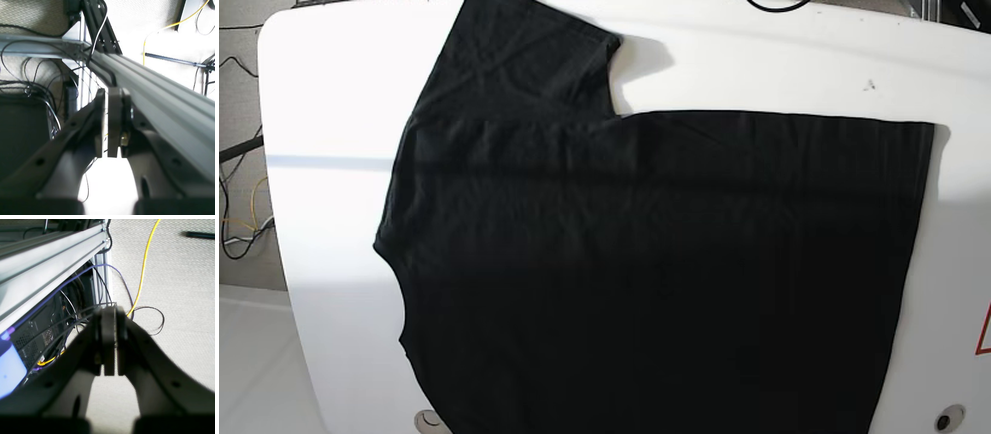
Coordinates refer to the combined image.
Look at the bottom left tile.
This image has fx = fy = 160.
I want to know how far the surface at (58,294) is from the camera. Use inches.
Approximately 24.5 in

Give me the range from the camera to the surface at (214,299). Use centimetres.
Approximately 63.7 cm

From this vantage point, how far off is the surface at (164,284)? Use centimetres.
Approximately 64.2 cm

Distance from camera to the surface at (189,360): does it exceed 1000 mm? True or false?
False

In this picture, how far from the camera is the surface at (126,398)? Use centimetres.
Approximately 114.8 cm

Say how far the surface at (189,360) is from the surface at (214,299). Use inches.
Approximately 14.2 in

